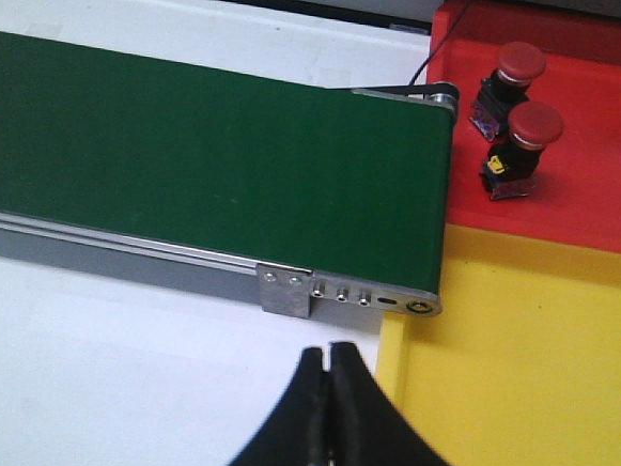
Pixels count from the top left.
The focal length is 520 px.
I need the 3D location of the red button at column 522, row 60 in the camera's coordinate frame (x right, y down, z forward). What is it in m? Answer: (0.151, -0.140, 0.406)
